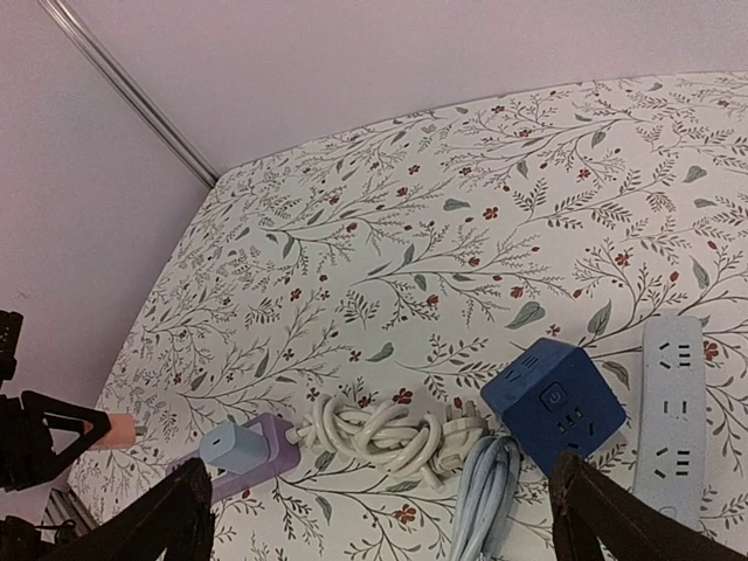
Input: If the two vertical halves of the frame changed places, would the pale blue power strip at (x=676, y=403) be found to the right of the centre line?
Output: No
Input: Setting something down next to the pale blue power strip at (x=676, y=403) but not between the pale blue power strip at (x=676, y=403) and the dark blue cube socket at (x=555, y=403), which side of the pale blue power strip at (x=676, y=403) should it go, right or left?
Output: Right
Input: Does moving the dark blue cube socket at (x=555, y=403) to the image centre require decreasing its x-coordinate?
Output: Yes
